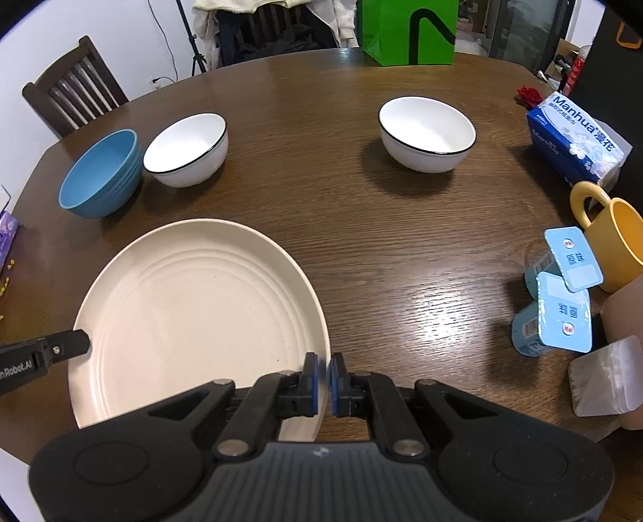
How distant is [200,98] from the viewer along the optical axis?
1.484 ft

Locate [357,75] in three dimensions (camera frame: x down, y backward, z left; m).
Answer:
(-0.389, -0.436, -0.062)

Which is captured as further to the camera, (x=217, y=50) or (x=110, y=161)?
(x=217, y=50)

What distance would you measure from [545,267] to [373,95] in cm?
36.7

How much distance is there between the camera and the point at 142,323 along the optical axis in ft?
0.587

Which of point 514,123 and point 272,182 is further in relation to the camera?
point 514,123

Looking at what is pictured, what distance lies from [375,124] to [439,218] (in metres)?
0.179

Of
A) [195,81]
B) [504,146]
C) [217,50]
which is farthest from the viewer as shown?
[217,50]

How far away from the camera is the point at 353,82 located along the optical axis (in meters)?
0.425

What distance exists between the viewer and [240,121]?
39.8 centimetres

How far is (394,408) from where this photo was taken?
0.073 meters

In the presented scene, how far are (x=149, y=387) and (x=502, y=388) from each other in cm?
28.6

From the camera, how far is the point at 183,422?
0.203ft

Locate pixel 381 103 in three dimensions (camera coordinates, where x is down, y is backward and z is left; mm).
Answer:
(-290, -392, -91)

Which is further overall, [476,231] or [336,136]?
[336,136]

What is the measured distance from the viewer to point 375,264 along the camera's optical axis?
284mm

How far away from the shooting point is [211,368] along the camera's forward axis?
17.1 centimetres

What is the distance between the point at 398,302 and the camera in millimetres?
267

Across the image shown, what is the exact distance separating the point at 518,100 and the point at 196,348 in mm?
654

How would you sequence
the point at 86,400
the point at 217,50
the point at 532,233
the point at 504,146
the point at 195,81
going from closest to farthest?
1. the point at 86,400
2. the point at 532,233
3. the point at 504,146
4. the point at 195,81
5. the point at 217,50

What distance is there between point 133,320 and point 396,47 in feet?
1.966

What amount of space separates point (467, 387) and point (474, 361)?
25 mm

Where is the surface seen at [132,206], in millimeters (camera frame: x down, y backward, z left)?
(-119, -350, 270)
